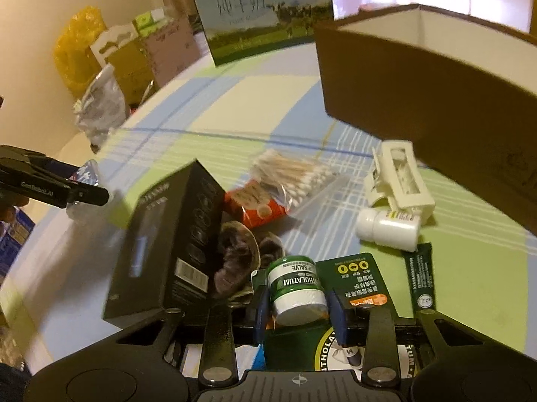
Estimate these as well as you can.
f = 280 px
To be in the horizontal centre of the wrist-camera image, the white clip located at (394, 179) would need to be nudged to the left.
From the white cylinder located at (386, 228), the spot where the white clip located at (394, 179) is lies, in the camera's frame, 2 centimeters to the right, 4 centimeters up and 2 centimeters forward.
